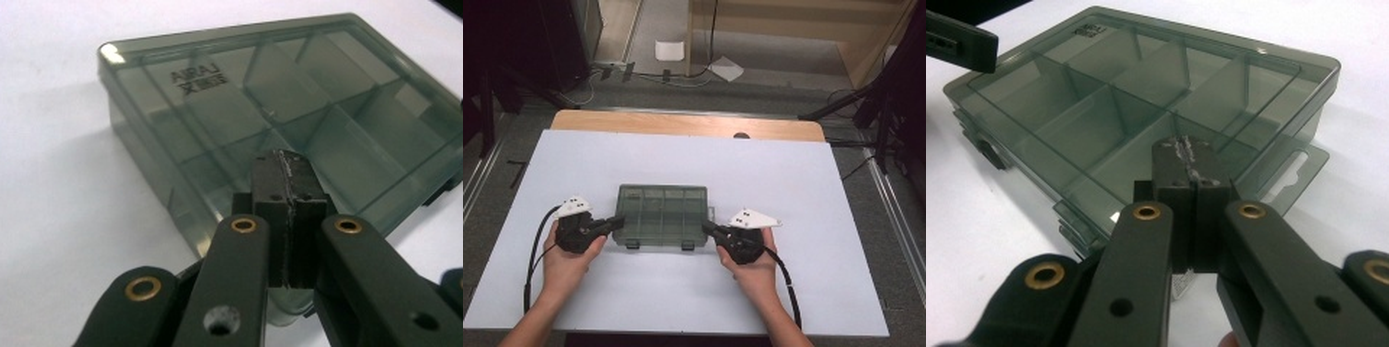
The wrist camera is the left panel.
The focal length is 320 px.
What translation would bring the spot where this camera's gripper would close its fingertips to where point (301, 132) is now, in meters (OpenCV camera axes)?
(0.025, -0.025, 0.063)

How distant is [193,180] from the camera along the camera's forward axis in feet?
0.39

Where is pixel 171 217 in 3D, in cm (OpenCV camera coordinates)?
(-2.8, 2.1, 15.0)

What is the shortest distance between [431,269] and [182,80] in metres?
0.17

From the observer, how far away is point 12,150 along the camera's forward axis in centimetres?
15.1

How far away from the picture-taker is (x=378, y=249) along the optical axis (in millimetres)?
64

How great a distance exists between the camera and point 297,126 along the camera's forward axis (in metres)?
0.17

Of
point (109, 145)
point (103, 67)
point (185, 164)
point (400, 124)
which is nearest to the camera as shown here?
point (185, 164)

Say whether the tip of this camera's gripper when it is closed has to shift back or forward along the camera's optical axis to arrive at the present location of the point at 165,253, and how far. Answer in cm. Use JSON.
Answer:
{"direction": "forward", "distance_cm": 2.9}

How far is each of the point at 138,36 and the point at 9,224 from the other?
6.14 inches

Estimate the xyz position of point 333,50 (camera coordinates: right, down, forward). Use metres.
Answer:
(0.070, -0.084, 0.211)

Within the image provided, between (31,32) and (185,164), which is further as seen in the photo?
(31,32)

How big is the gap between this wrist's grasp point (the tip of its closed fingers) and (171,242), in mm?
61

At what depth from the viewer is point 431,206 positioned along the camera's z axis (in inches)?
8.02

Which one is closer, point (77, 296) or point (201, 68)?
point (77, 296)

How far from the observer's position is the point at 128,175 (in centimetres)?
15.9

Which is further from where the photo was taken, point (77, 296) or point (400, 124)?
point (400, 124)

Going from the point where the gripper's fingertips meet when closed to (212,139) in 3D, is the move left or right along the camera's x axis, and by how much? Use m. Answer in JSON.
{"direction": "left", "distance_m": 0.023}

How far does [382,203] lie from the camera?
0.14 meters

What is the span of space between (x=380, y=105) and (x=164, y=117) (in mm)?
140

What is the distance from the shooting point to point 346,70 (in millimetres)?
206

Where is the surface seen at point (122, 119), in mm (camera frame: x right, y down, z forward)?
(-53, -27, 156)

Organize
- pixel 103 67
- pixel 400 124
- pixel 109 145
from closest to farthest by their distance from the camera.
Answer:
pixel 103 67 < pixel 109 145 < pixel 400 124

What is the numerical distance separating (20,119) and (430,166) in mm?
214

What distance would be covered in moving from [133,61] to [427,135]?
0.17 metres

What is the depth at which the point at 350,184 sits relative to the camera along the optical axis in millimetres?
178

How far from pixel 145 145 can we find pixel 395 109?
15.1 centimetres
